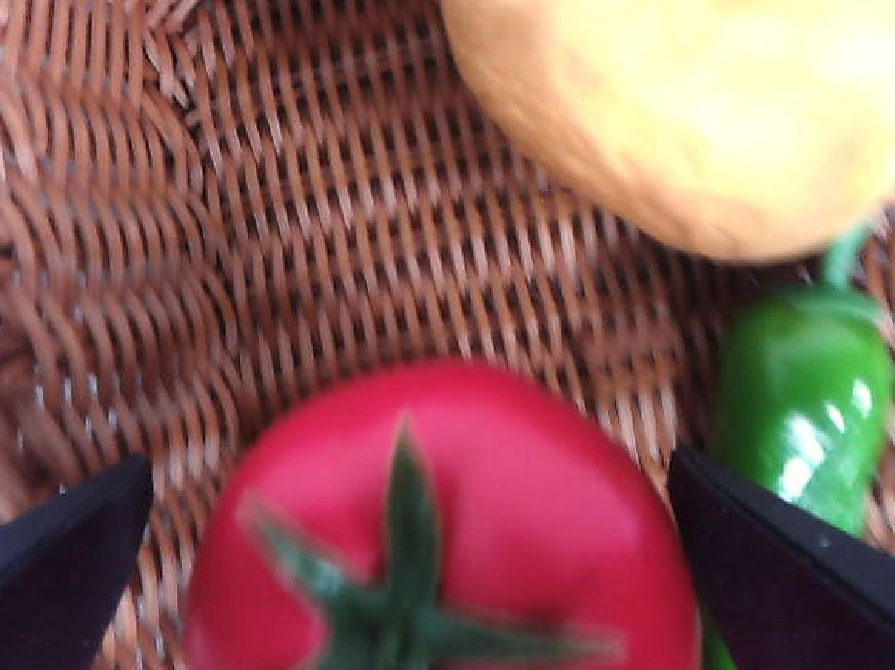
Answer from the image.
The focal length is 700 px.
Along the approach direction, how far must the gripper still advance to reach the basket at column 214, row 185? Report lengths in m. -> 0.067 m
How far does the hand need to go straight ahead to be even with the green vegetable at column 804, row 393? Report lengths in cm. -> 1.7 cm
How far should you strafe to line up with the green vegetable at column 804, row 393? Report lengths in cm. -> Right by 7.5 cm
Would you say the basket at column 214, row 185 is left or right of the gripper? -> Left
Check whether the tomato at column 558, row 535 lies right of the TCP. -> Yes
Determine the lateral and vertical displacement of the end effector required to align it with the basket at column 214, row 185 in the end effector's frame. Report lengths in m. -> Left by 0.050 m, then up by 0.037 m
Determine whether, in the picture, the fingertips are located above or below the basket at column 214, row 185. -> Below
